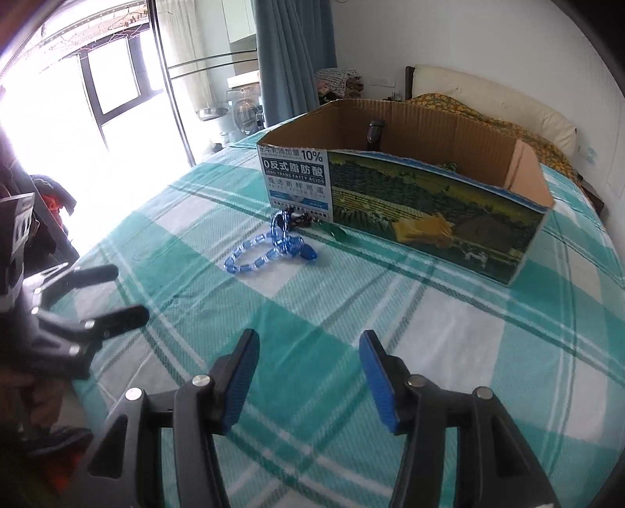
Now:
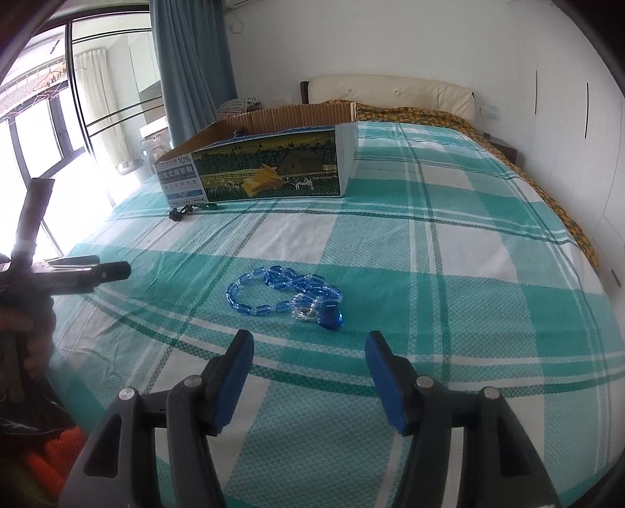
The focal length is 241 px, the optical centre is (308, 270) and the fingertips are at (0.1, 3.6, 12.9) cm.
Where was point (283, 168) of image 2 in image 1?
[463, 229]
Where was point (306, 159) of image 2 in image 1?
[495, 232]
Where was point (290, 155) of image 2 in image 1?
[480, 218]
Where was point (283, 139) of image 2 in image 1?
[480, 195]
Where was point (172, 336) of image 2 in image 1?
[288, 471]
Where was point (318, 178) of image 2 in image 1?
[496, 258]
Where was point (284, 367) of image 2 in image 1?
out of view
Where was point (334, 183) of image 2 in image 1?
[509, 271]
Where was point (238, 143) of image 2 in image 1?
[413, 170]
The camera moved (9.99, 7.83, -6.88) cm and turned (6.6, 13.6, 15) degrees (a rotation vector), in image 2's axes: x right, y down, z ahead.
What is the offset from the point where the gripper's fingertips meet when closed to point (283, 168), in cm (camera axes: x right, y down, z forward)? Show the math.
In image 1: (463, 229)
Lens distortion: too large to triangulate
Estimated depth ~ 25.6 cm
Right of the camera ~ -2.8 cm
Down from the camera ~ -11.6 cm
From the fingertips = (right, down, depth) - fingertips = (-2.8, -11.6, 25.6) - (0.1, 3.6, 12.9) = (-2.9, -15.2, 12.7) cm
If I closed now, would that point be between the fingertips? no
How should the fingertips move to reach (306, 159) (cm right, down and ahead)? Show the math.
In image 1: (495, 232)
Lens distortion: too large to triangulate
Estimated depth ~ 24.4 cm
Right of the camera ~ -0.2 cm
Down from the camera ~ -12.1 cm
From the fingertips = (right, down, depth) - fingertips = (-0.2, -12.1, 24.4) - (0.1, 3.6, 12.9) = (-0.3, -15.7, 11.5) cm
If I closed now, would that point be between the fingertips? no
